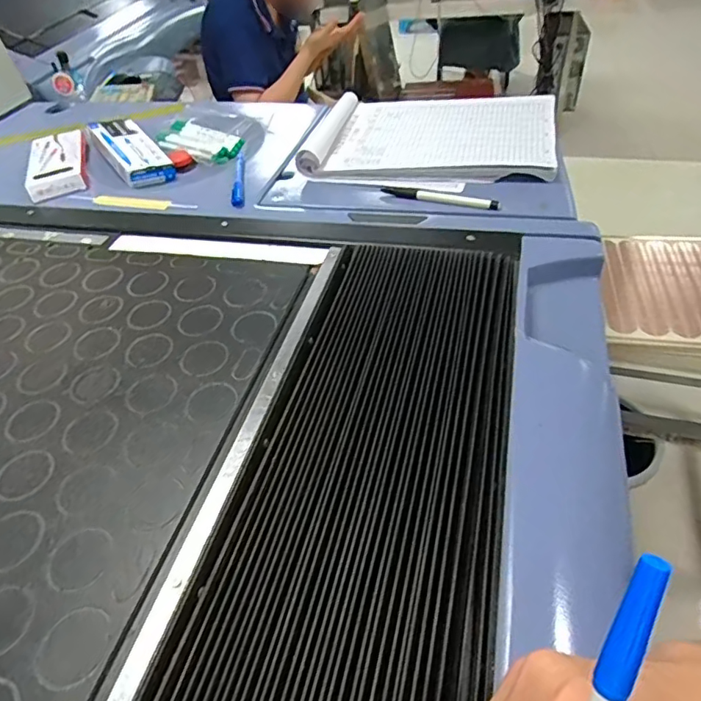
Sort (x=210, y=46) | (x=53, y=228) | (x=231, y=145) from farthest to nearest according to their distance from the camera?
(x=210, y=46)
(x=231, y=145)
(x=53, y=228)

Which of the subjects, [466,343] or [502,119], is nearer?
[466,343]

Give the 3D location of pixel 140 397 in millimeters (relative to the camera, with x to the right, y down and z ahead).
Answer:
(-171, 38, 419)

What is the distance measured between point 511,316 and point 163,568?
0.330 m

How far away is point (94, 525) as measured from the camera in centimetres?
34.4

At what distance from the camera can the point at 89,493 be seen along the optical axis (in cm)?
36.2

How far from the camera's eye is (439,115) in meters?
0.715

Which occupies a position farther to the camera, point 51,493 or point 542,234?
point 542,234

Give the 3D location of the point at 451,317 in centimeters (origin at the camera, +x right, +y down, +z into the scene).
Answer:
(8.8, -2.9, 45.0)

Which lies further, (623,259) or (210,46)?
(210,46)

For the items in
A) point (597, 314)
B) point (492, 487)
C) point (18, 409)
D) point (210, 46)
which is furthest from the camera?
point (210, 46)

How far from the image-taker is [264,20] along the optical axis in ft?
4.754

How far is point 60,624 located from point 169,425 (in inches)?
5.64

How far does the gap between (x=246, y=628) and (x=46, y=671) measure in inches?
4.30

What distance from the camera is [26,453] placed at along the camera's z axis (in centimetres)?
38.9

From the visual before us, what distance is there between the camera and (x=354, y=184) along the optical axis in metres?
0.630

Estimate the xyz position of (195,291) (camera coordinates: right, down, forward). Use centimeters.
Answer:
(-15.4, -5.9, 51.3)

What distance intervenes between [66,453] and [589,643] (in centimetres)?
37.2

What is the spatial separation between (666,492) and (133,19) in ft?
7.857

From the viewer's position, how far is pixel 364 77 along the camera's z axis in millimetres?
2074

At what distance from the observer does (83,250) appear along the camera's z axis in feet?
1.913

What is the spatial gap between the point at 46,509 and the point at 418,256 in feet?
1.238

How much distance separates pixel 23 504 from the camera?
14.14 inches
